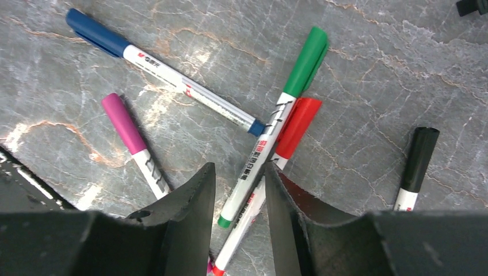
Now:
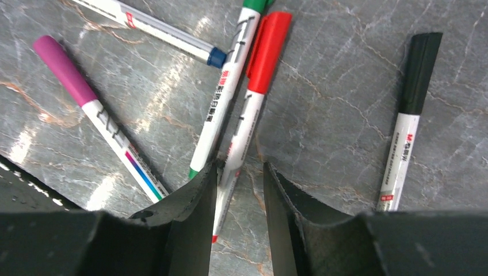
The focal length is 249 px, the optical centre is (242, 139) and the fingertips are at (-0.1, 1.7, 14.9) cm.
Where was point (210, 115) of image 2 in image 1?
[245, 175]
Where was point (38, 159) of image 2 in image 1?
[81, 192]
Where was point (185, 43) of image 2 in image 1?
[233, 115]
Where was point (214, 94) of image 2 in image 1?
[250, 157]
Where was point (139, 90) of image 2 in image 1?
[183, 144]
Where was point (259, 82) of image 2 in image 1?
[289, 152]
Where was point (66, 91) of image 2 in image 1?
[119, 137]
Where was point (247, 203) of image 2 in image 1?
[264, 249]
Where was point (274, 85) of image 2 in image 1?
[300, 153]
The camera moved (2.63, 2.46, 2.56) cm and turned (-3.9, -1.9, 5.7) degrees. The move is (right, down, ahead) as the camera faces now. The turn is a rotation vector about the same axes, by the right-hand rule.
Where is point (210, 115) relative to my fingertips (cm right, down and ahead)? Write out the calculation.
In image 1: (245, 175)
Lens distortion: small
Corrected for the turn = (245, 175) rotated by (3.9, 1.9, -5.7) degrees = (256, 157)
Disparity in x = 256 - 210 = 46 px
Pixels from centre = 256 - 242 = 14 px
Depth = (focal length × move right - pixels from centre × move ahead) / disparity = (249 × 2.63 - 14 × 2.56) / 46 = (654.87 - 35.84) / 46 = 619.03 / 46 = 13.5 cm
Right of the camera = (x - centre x) × depth / focal length = (210 - 242) × 13.5 / 249 = -1.7 cm
Down from the camera = (y - centre y) × depth / focal length = (115 - 139) × 13.5 / 249 = -1.3 cm
Offset = (right, down, depth) - fingertips = (-1.7, -1.3, 13.5) - (-0.1, 1.7, 14.9) = (-1.6, -3.0, -1.4) cm
Is that point where the fingertips would close? no
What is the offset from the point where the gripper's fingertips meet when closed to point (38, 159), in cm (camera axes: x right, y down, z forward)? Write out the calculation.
In image 1: (81, 192)
Lens distortion: small
Corrected for the turn = (81, 192) rotated by (3.9, 1.9, -5.7) degrees = (100, 188)
Disparity in x = 100 - 38 = 62 px
Pixels from centre = 100 - 242 = -142 px
Depth = (focal length × move right - pixels from centre × move ahead) / disparity = (249 × 2.63 - (-142) × 2.56) / 62 = (654.87 - (-363.52)) / 62 = 1018.39 / 62 = 16.4 cm
Right of the camera ≈ -13.6 cm
Down from the camera ≈ 1.4 cm
Offset = (right, down, depth) - fingertips = (-13.6, 1.4, 16.4) - (-0.1, 1.7, 14.9) = (-13.5, -0.3, 1.5) cm
Is that point where the fingertips would close? no
